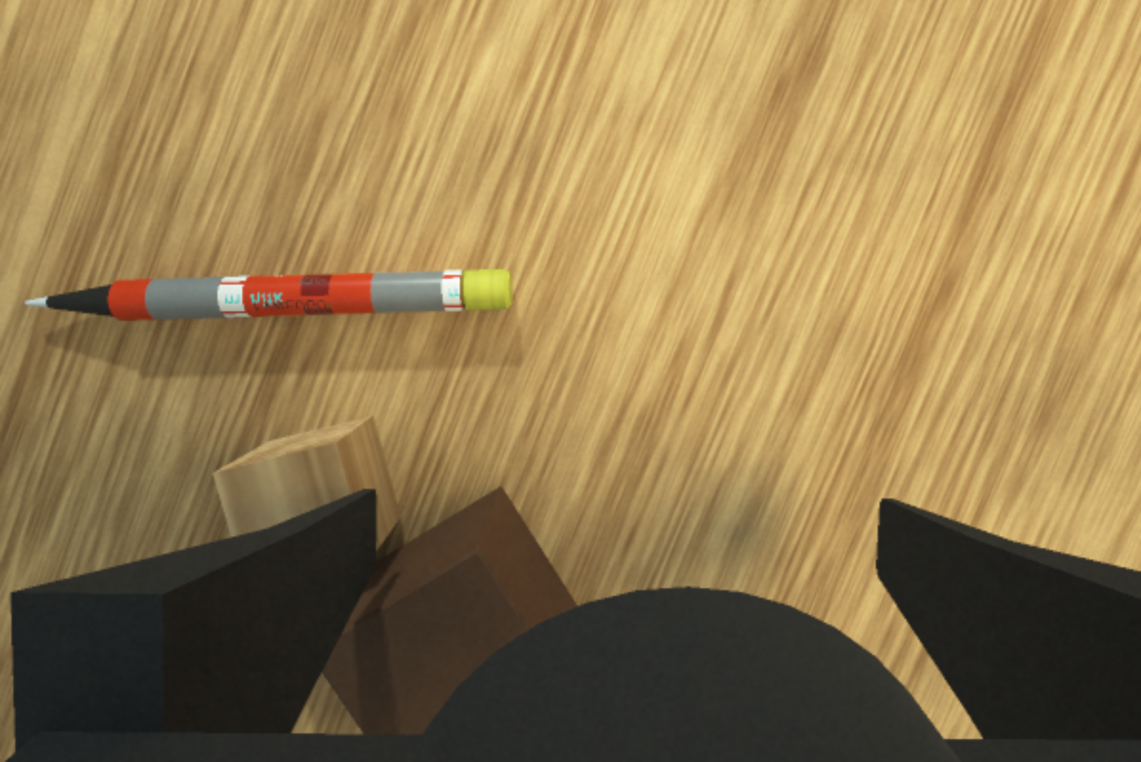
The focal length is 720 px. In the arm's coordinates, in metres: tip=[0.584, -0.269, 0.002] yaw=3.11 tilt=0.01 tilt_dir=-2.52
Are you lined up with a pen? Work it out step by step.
Pen: at (290, 295)
Where the gripper would land: (622, 482)
Error right in the picture ~ -0.081 m
Error up in the picture ~ 0.047 m
Picture right, in the arm's axes = (cos(yaw), sin(yaw)) = (cos(3.11), sin(3.11)) = (-1.000, 0.032)
Picture up, in the arm's axes = (-sin(yaw), cos(yaw)) = (-0.032, -1.000)
Move = error right * picture right + error up * picture up = -0.081 * (-1.000, 0.032) + 0.047 * (-0.032, -1.000) = (0.079, -0.050) m
Target = tip + move = (0.584, -0.269) + (0.079, -0.050) = (0.663, -0.319) m
Distance to move = sqrt(0.079**2 + (-0.050)**2) = 0.093 m
Lined up (within 0.02 m)? 0.093 >= 0.02, so no
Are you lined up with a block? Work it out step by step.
Block: at (308, 478)
Where the gripper would land: (622, 482)
Error right in the picture ~ -0.070 m
Error up in the picture ~ 0.009 m
Picture right, in the arm's axes = (cos(yaw), sin(yaw)) = (cos(3.11), sin(3.11)) = (-1.000, 0.032)
Picture up, in the arm's axes = (-sin(yaw), cos(yaw)) = (-0.032, -1.000)
Move = error right * picture right + error up * picture up = -0.070 * (-1.000, 0.032) + 0.009 * (-0.032, -1.000) = (0.070, -0.011) m
Target = tip + move = (0.584, -0.269) + (0.070, -0.011) = (0.654, -0.280) m
Distance to move = sqrt(0.070**2 + (-0.011)**2) = 0.071 m
Lined up (within 0.02 m)? 0.071 >= 0.02, so no
